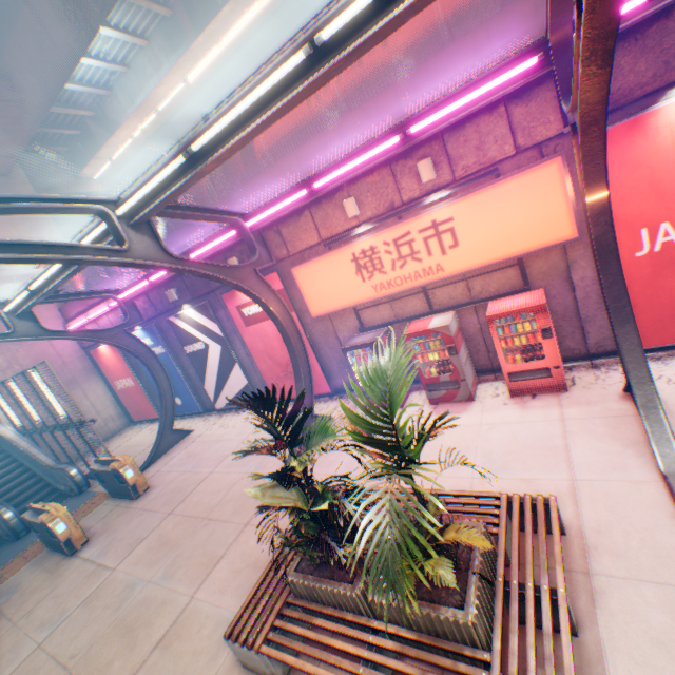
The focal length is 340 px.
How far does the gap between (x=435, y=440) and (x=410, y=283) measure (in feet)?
12.3

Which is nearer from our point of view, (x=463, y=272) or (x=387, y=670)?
(x=387, y=670)

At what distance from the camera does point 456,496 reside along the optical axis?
5047mm

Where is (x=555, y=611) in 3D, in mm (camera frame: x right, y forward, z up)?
(2262, 3506, -2843)

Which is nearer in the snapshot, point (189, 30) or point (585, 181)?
point (585, 181)

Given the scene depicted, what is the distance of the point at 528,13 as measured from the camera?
580 centimetres

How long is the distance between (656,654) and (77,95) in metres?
24.1

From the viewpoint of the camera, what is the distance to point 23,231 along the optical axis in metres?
16.9

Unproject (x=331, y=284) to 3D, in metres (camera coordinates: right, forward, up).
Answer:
(-0.16, 9.37, 1.48)

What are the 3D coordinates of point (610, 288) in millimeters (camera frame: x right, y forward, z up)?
(4553, 5637, 819)

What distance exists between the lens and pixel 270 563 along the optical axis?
520 centimetres

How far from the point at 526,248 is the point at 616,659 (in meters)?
6.32

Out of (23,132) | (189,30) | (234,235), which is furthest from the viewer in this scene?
(23,132)

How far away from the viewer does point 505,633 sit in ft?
12.4

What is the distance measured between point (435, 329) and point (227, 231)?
20.2 feet

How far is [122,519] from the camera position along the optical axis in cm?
957

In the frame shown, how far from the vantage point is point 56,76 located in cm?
1215

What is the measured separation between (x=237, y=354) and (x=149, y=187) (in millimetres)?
7946

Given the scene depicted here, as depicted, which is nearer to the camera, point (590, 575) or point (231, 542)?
point (590, 575)

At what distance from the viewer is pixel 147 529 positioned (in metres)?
8.58

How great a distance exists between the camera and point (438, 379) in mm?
8250

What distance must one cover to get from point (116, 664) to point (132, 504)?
18.0 ft

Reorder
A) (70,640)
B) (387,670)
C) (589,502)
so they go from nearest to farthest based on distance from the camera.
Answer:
(387,670)
(589,502)
(70,640)
